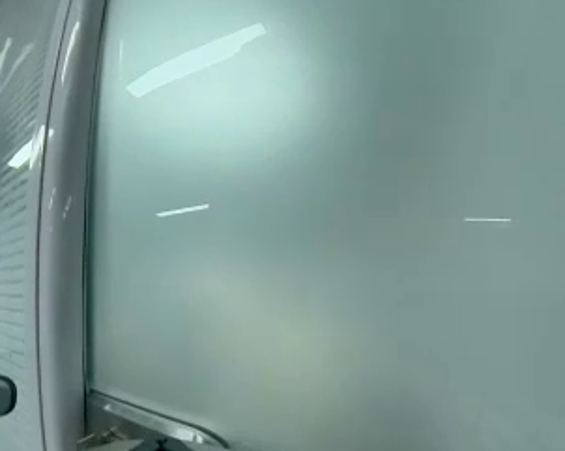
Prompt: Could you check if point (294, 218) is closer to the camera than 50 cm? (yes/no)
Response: Yes

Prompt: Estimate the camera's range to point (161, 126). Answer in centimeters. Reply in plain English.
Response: Around 26.9 cm.

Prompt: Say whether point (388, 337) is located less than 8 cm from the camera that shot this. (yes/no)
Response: No

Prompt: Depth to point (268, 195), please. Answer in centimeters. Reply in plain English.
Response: It's roughly 22.3 cm from the lens.

